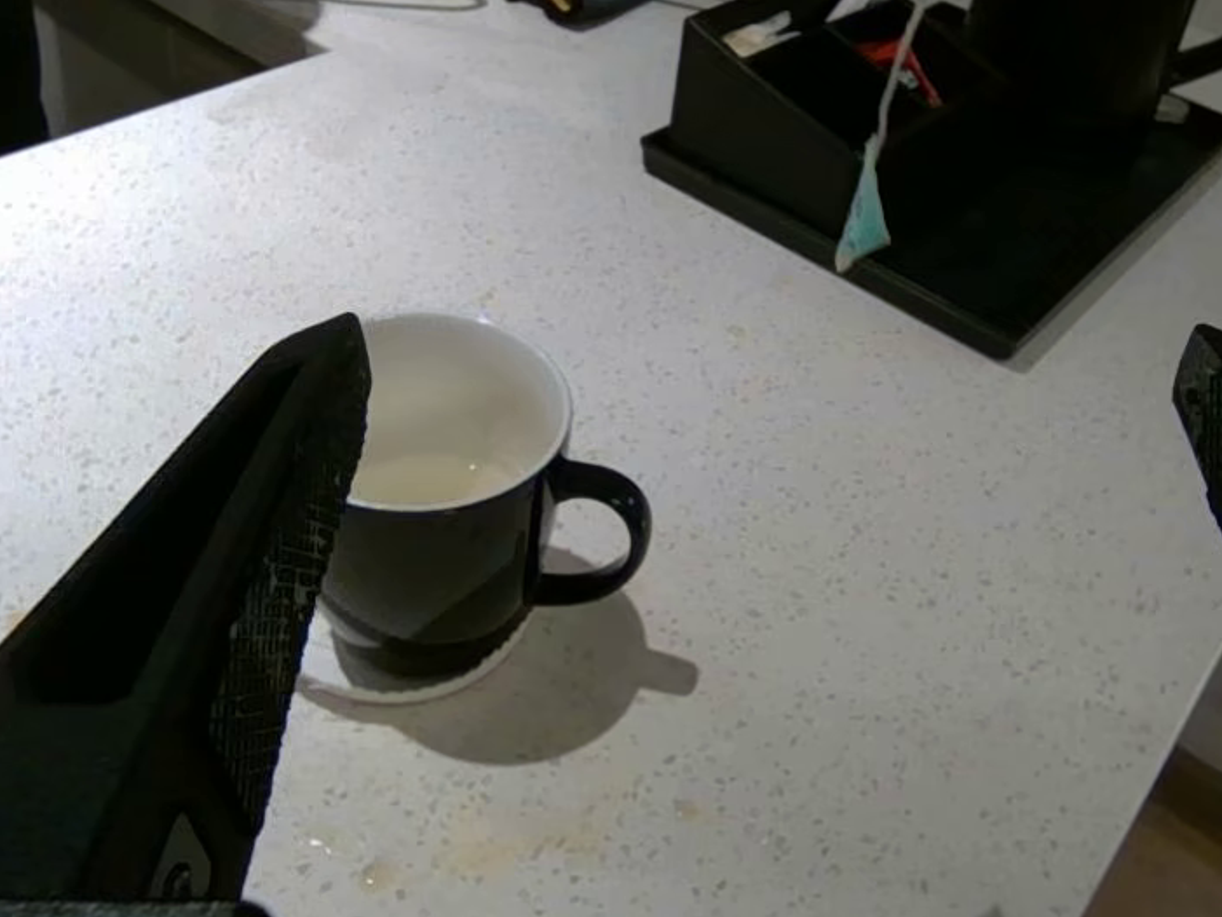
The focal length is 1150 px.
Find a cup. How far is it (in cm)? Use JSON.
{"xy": [457, 506], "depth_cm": 31.0}
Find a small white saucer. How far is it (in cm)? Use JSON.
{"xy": [403, 672], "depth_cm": 36.8}
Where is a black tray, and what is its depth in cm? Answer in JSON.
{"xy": [961, 279], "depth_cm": 58.4}
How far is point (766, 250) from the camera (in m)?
0.596
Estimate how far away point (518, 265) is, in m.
0.556
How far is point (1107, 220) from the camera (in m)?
0.643
